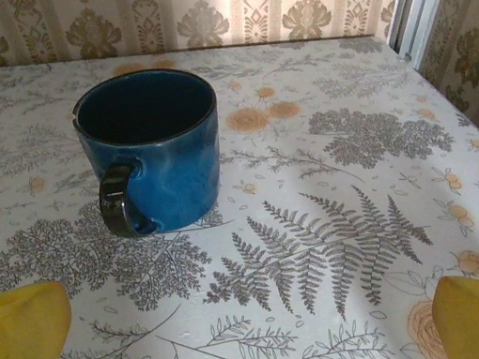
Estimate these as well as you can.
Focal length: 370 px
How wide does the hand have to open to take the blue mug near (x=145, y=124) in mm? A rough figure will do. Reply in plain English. 77 mm wide.
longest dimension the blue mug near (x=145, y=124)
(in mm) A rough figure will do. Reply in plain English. 114 mm end to end.
